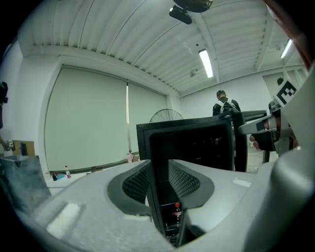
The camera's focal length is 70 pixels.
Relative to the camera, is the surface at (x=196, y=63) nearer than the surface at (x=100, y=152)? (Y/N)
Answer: N
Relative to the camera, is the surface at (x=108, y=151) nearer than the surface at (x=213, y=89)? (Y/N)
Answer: Y
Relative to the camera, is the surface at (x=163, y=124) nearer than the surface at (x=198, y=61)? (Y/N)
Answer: Y
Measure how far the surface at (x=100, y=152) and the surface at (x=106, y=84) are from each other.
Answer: 4.8 feet
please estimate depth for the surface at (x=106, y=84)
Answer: 4.6 feet
